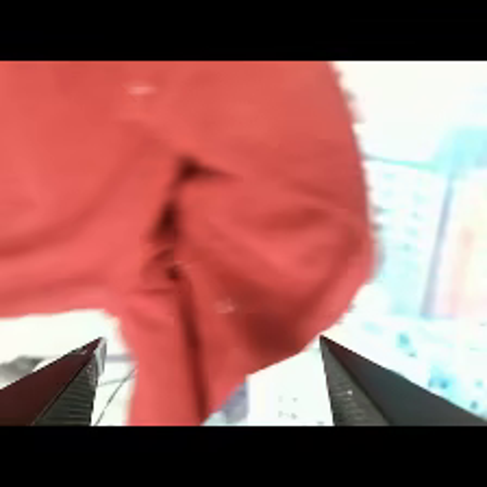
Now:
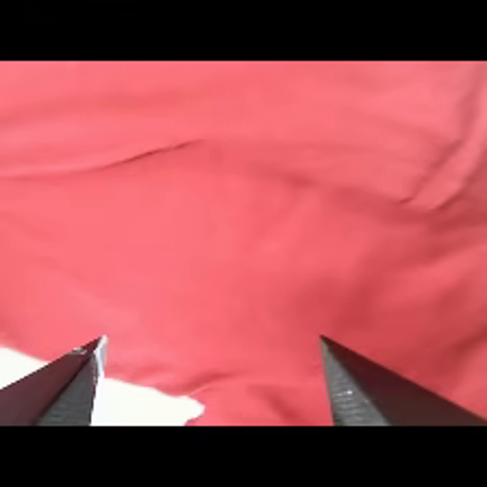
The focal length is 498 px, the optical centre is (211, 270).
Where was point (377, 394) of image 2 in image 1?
on the gripper
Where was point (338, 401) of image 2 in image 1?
on the gripper
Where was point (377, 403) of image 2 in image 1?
on the gripper
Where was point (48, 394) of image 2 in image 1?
on the gripper
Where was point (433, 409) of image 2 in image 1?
on the gripper
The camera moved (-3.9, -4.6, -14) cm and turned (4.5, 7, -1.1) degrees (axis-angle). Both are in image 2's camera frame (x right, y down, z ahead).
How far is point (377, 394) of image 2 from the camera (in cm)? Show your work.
Match in image 1: it moves with the camera, so can't triangulate
Depth by eye: about 14.3 cm
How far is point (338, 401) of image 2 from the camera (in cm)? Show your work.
Match in image 1: it moves with the camera, so can't triangulate
Depth by eye: about 17.4 cm
